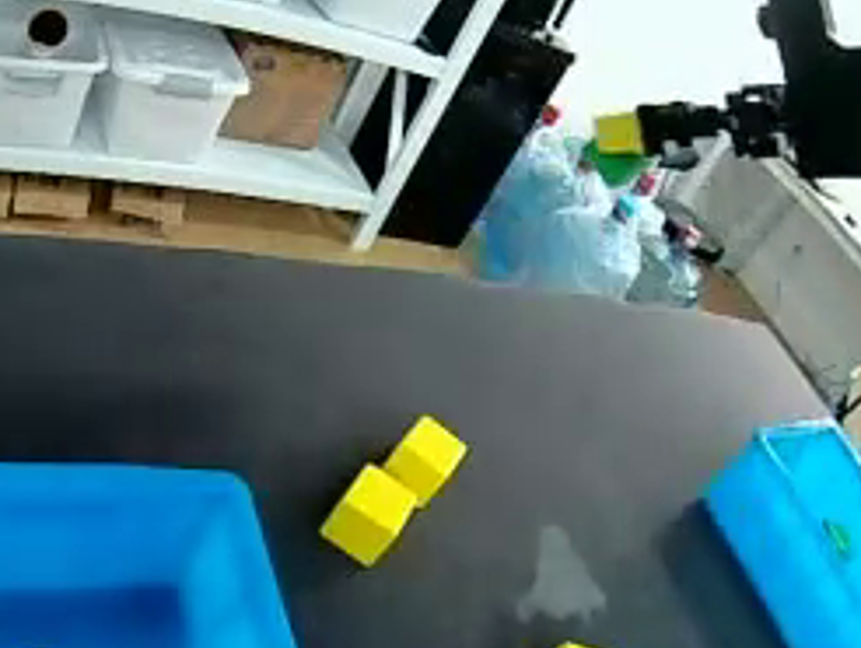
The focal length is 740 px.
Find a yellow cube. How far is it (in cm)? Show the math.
Location: (372, 509)
Edge pixels: (344, 552), (395, 481)
Size in pixels = √((395 − 344)² + (552 − 481)²) = 87 px
Actual size ≈ 4.1 cm
Depth = focal length × actual size / size in pixels = 740 × 4.1 / 87 = 34.9 cm
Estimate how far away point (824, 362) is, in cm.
267.5
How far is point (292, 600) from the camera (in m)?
0.319
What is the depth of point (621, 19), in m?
2.201
